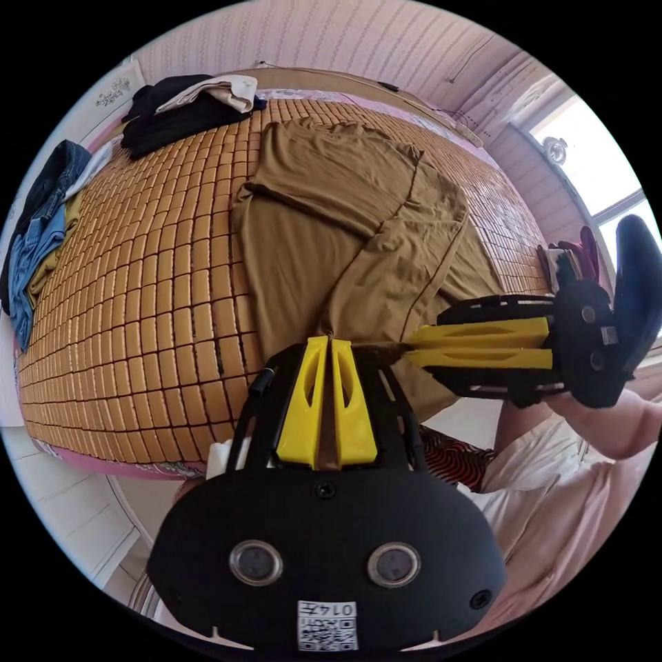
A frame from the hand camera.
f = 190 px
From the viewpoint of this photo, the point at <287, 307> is 8 in away.
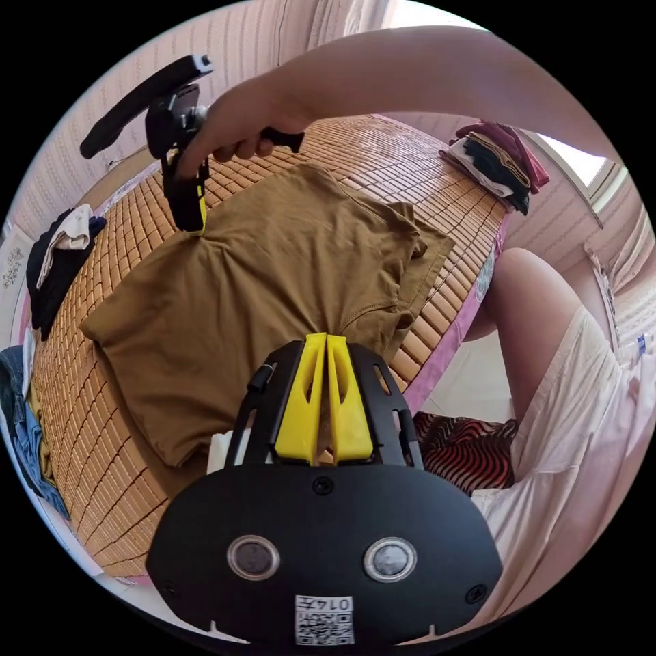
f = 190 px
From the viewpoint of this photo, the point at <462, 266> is 10 in away.
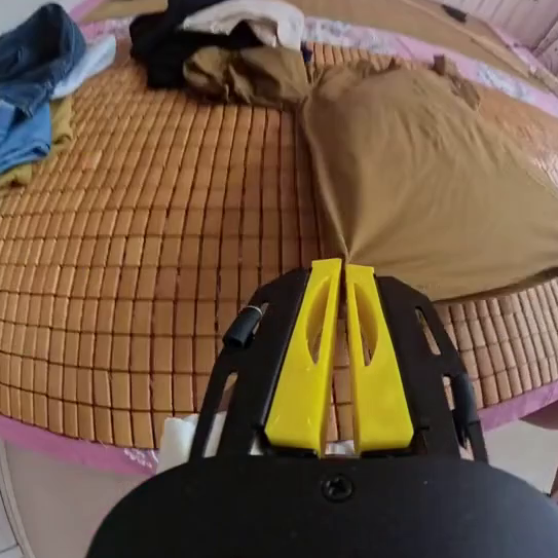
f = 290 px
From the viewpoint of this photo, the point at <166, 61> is 18 in away.
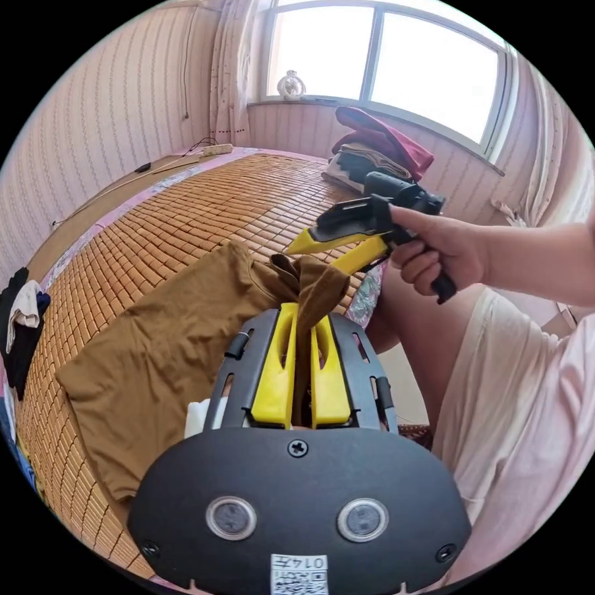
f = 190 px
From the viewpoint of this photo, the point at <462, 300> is 8 in away.
